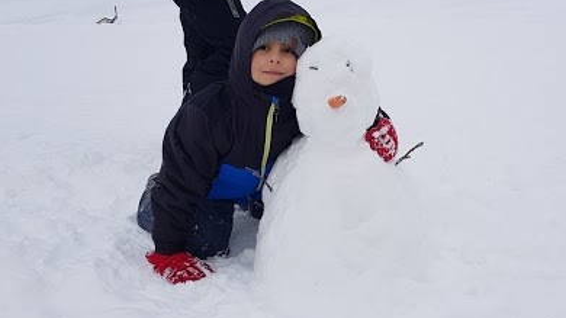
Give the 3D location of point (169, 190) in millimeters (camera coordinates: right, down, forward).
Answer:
(-462, 128, 2144)

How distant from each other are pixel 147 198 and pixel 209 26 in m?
1.00

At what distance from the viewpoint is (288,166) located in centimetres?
211

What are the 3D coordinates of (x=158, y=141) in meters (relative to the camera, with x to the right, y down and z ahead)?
(-0.92, -0.13, 3.91)

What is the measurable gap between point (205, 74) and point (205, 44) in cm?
22

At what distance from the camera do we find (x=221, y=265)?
2.26 meters

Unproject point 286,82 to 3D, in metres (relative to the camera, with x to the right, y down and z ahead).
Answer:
(0.01, -0.31, 2.08)

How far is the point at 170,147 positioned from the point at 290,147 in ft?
1.63

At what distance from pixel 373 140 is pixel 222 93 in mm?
679

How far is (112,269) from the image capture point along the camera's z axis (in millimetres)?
1978

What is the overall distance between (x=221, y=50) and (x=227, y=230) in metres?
1.08

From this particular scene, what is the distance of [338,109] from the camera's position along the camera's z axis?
73.2 inches

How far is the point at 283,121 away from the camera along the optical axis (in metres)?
2.17

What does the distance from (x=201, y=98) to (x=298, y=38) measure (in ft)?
1.59

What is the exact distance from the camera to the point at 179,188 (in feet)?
7.03

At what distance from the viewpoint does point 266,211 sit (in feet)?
7.00

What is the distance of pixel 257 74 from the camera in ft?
6.73

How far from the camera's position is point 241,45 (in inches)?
80.4
